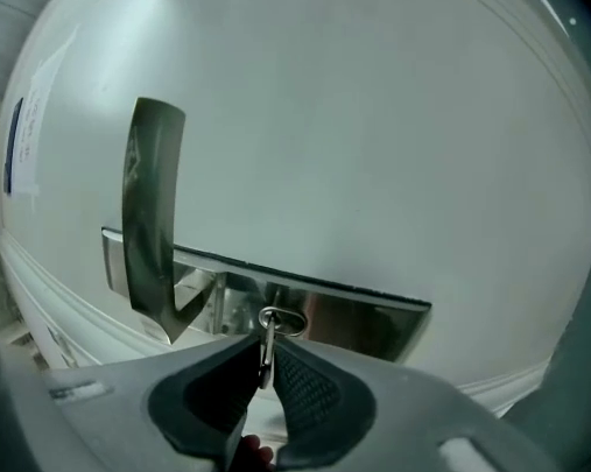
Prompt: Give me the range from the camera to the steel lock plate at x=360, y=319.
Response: The steel lock plate at x=360, y=319 sits about 11.9 centimeters away.

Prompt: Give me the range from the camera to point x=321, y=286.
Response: Point x=321, y=286 sits about 11.8 centimeters away.

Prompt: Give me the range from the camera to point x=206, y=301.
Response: Point x=206, y=301 sits about 11.8 centimeters away.

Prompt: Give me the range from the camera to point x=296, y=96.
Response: Point x=296, y=96 sits about 9.8 centimeters away.

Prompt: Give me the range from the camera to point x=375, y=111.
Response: Point x=375, y=111 sits about 9.9 centimeters away.

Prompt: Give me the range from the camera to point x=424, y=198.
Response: Point x=424, y=198 sits about 10.8 centimeters away.

